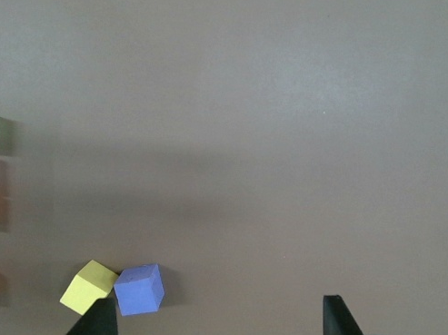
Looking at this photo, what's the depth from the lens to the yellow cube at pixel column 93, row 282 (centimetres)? 57.2 cm
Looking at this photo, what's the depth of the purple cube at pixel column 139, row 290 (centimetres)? 57.3 cm
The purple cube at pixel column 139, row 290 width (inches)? 2.9 in
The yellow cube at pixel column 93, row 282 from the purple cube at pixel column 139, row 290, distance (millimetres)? 77 mm
